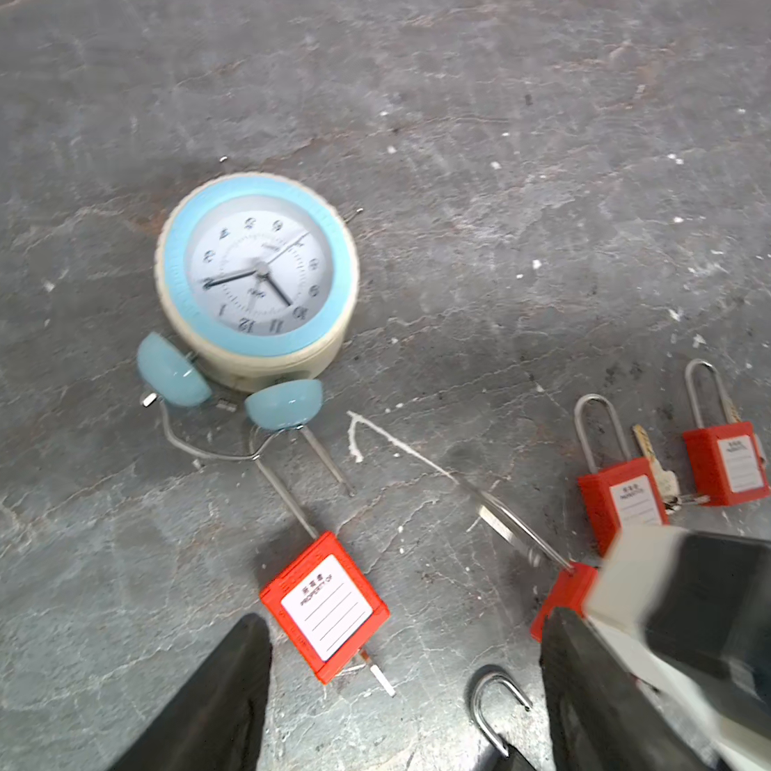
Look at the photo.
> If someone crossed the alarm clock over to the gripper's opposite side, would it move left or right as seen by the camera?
right
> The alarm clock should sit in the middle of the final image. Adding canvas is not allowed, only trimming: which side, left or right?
right
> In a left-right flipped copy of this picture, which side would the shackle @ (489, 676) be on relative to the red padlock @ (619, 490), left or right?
right
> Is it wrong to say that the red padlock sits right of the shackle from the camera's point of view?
no
